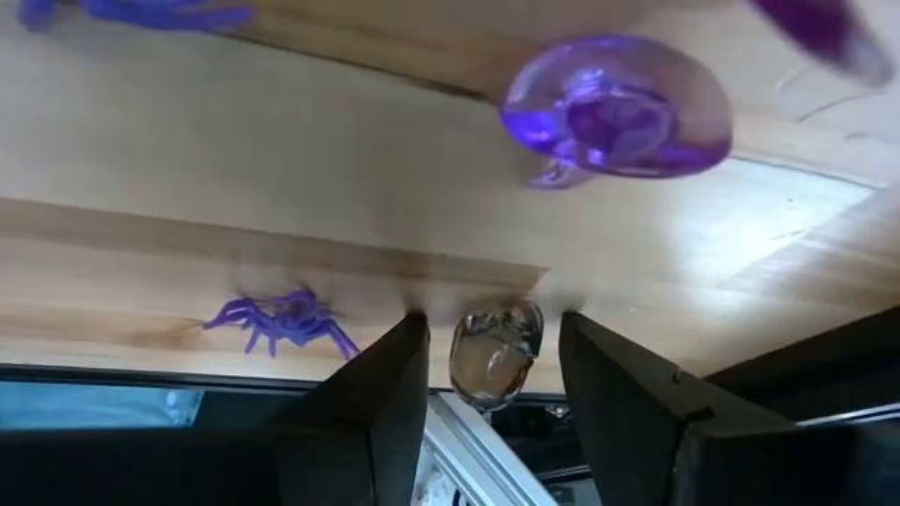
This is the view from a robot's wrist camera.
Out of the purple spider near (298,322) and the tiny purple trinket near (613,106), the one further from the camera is the purple spider.
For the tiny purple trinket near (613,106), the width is 1 inch.
